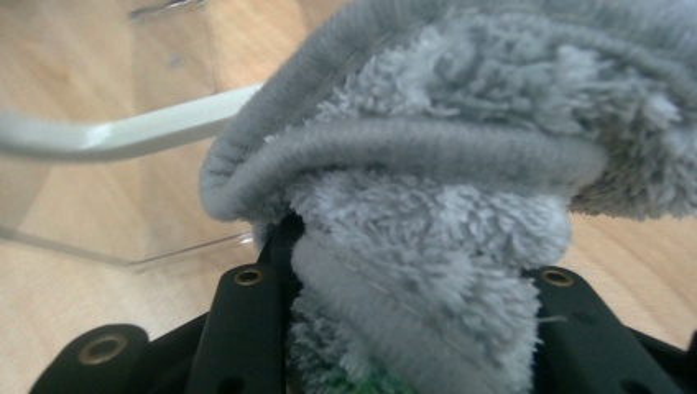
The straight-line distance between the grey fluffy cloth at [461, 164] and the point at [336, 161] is 2.3 cm.
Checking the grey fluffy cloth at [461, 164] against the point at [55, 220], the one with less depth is the grey fluffy cloth at [461, 164].
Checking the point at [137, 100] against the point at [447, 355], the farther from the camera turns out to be the point at [137, 100].
